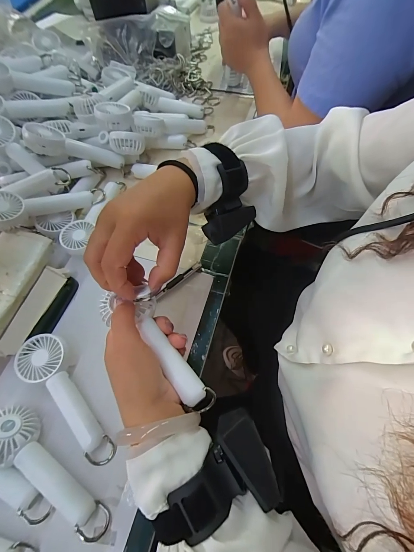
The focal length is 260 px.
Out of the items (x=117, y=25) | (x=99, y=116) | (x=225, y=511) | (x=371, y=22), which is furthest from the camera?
(x=117, y=25)

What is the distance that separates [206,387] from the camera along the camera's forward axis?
25.0 centimetres

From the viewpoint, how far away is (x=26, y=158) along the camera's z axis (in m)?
0.415

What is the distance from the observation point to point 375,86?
326 millimetres

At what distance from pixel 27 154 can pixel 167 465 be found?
471mm

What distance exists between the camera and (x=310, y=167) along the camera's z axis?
317 mm

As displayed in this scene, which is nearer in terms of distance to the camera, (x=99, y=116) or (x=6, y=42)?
(x=99, y=116)

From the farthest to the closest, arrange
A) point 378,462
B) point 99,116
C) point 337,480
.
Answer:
point 99,116, point 337,480, point 378,462

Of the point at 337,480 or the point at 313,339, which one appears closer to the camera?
the point at 337,480

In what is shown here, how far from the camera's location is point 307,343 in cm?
24.8

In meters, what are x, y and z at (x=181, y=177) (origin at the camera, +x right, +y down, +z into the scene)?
(-0.024, -0.095, 0.252)

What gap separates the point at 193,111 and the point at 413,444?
0.608 meters

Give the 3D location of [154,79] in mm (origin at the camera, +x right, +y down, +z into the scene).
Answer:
(-113, -420, 564)

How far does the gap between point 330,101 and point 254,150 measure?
17.0 cm

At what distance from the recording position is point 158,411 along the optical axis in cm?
21.2

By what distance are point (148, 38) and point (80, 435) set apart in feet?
2.205

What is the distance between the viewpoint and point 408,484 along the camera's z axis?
0.130 meters

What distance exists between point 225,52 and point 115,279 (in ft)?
1.762

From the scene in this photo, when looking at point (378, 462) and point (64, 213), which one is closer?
point (378, 462)

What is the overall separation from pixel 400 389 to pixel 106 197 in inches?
17.58

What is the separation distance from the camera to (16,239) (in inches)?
14.38

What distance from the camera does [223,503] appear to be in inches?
7.67

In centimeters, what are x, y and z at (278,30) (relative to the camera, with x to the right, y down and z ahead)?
(16.8, -57.2, 61.4)
